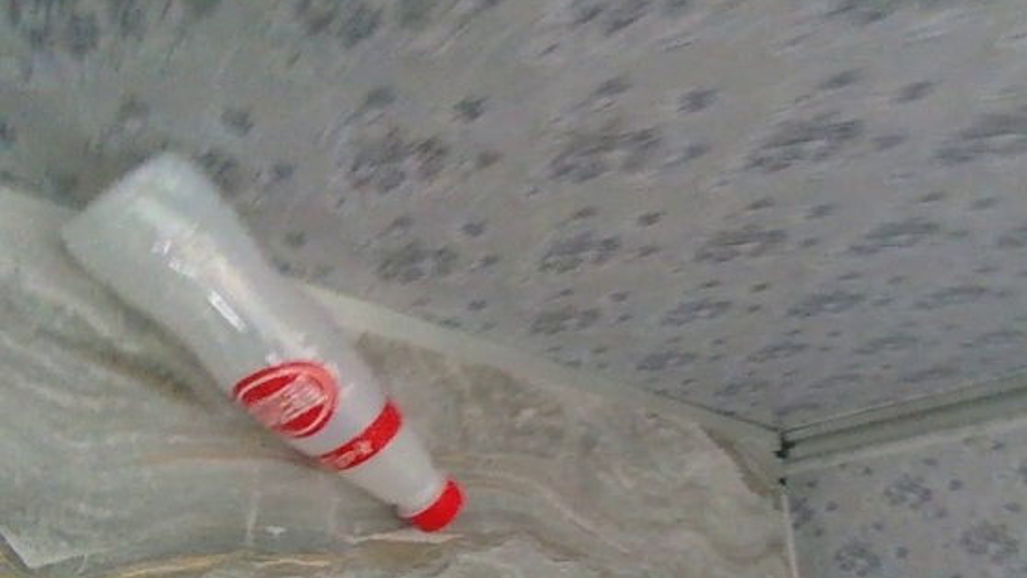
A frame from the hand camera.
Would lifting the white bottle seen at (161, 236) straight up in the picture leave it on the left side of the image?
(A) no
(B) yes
B
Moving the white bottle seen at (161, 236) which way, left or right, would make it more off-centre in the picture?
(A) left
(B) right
A
